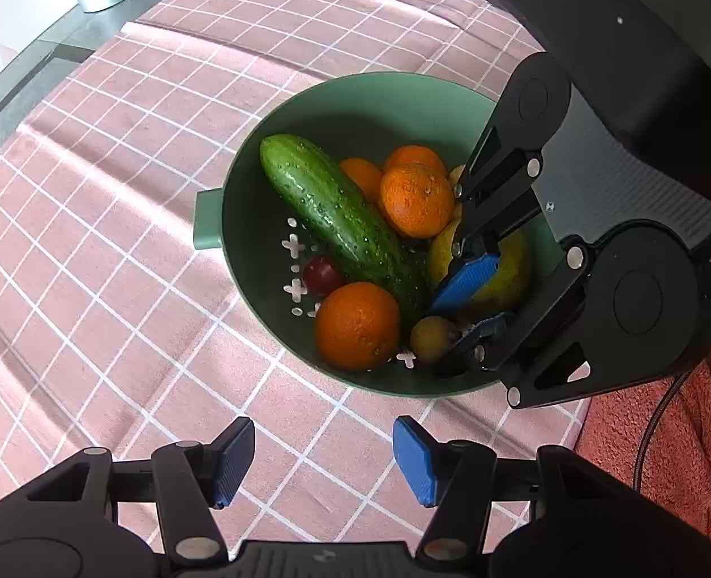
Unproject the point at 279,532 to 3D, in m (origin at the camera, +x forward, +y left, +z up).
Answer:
(0.219, 0.043, -0.145)

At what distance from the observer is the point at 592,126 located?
11.4 cm

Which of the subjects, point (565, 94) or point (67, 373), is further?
point (67, 373)

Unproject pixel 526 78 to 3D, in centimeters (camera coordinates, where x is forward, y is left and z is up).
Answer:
(14.4, -6.9, 8.4)

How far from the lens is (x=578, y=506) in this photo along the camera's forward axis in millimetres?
63

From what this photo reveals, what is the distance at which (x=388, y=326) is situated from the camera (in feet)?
0.67

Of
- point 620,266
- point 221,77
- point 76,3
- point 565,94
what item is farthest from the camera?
point 76,3

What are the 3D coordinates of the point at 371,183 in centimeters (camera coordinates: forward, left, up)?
(25.2, -1.0, 6.4)

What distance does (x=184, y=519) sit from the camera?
65mm

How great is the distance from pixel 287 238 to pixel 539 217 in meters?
0.16

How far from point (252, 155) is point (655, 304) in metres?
0.20

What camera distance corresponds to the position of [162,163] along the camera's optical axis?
0.30 metres

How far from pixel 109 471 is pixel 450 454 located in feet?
0.29

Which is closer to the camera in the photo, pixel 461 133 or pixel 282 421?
pixel 282 421

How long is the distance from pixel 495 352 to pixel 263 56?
1.117 feet

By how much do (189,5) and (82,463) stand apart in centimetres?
51.3

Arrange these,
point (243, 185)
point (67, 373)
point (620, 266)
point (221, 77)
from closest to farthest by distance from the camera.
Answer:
point (620, 266) → point (243, 185) → point (67, 373) → point (221, 77)

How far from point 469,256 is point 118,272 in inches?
9.34

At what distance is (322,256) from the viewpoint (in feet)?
0.82

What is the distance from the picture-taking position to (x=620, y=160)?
0.10 metres

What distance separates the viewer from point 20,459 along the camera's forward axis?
0.22m

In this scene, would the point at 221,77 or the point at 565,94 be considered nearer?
the point at 565,94

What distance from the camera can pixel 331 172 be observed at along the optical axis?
22.0 cm
